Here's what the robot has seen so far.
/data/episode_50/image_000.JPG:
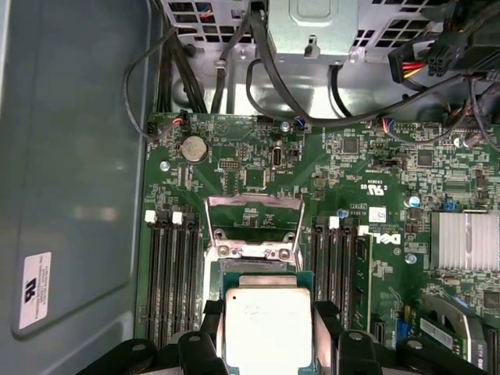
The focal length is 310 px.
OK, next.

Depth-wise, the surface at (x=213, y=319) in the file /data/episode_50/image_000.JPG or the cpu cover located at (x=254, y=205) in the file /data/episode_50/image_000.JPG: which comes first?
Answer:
The surface at (x=213, y=319) in the file /data/episode_50/image_000.JPG
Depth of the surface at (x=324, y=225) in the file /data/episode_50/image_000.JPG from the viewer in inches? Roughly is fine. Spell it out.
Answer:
Nine inches
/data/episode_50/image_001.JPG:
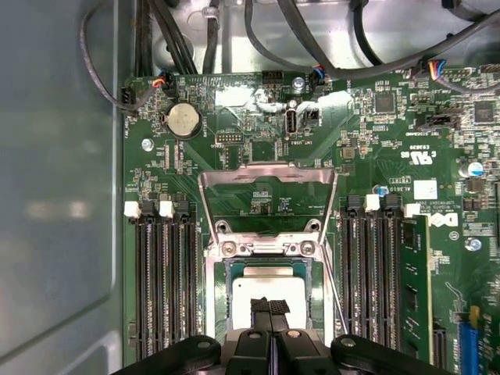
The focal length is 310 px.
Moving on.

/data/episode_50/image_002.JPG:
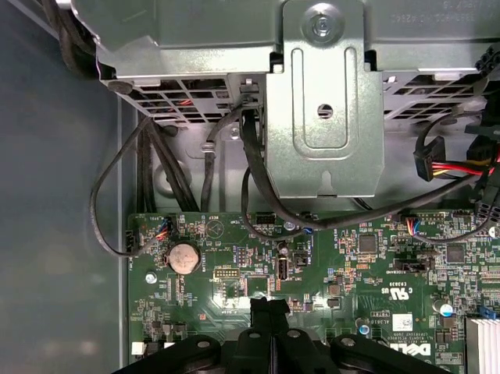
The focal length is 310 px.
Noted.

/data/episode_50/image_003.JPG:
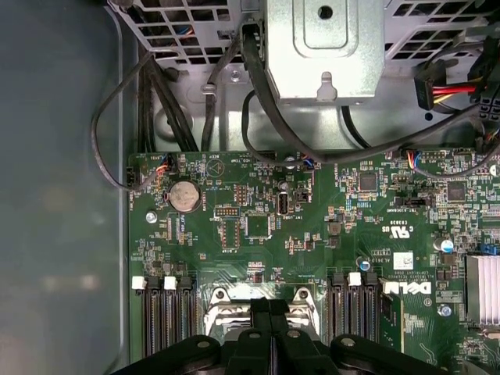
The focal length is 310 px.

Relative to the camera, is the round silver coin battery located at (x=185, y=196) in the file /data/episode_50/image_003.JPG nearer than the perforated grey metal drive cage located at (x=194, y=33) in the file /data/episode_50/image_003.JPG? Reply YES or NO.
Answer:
NO
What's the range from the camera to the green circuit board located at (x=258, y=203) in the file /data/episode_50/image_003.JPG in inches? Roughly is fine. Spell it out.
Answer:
Eight inches
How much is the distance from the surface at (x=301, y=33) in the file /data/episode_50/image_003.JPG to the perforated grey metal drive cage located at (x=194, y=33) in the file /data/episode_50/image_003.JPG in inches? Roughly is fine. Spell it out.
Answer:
Three inches
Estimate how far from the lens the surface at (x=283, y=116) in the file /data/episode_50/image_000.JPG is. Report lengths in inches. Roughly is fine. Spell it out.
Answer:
Ten inches
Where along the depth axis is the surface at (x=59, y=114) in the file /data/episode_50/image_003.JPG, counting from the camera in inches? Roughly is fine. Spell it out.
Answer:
Six inches
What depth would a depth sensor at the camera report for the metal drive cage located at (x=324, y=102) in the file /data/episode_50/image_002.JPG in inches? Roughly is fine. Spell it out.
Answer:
Five inches
